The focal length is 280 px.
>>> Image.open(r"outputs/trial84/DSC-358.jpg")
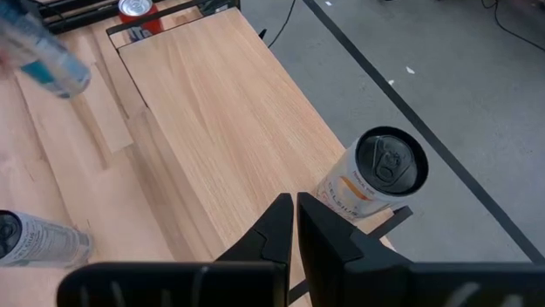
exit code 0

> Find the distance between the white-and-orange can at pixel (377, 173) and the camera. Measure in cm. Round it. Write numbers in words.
Twenty centimetres
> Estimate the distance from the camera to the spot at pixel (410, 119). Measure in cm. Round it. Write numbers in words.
One hundred sixty-three centimetres
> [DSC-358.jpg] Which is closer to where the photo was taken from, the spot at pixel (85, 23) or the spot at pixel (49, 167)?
The spot at pixel (49, 167)
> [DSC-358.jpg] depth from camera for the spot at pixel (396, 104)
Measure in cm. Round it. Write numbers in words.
One hundred sixty-six centimetres
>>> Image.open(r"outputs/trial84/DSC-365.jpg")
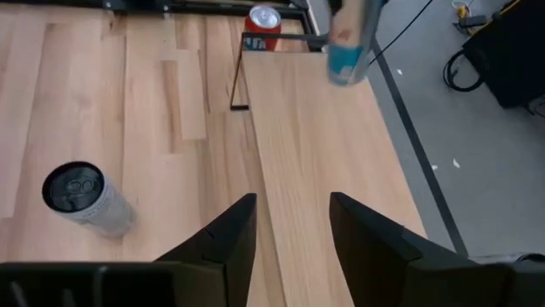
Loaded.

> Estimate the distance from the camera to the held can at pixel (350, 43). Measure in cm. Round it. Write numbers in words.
Thirty-three centimetres
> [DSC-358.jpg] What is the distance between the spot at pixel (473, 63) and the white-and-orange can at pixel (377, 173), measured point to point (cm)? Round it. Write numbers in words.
Two hundred seventeen centimetres
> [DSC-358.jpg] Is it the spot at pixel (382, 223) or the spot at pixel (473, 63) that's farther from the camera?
The spot at pixel (473, 63)
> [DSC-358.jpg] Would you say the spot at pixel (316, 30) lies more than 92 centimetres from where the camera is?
Yes
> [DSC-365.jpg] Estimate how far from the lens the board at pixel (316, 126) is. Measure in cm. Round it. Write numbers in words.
Thirty-nine centimetres
